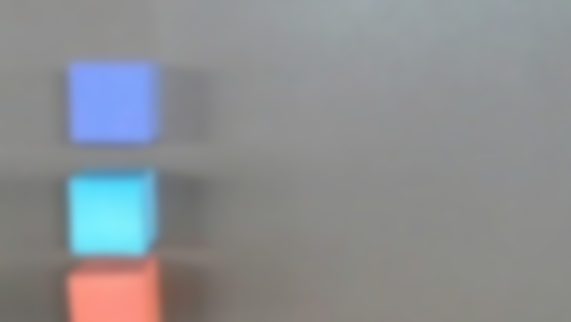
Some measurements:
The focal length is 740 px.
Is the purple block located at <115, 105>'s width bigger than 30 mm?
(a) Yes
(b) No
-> a
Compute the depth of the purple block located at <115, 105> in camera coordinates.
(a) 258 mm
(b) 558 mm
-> b
